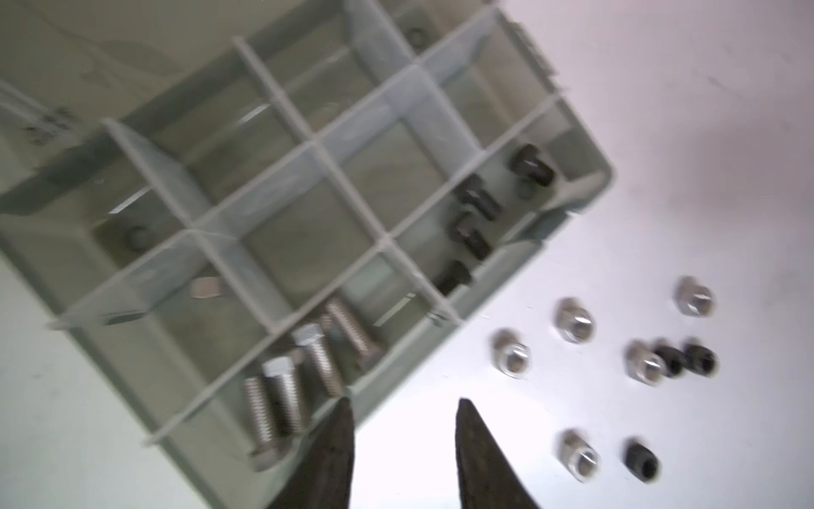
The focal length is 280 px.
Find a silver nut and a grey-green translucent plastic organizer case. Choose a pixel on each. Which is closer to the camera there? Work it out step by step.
Silver nut: at (693, 295), depth ≈ 23.5 cm
Grey-green translucent plastic organizer case: at (286, 172), depth ≈ 15.6 cm
Compare the depths: 15.6 < 23.5
Closer: grey-green translucent plastic organizer case
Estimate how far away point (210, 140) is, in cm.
19.2
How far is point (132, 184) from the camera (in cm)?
17.9
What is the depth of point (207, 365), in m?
0.184
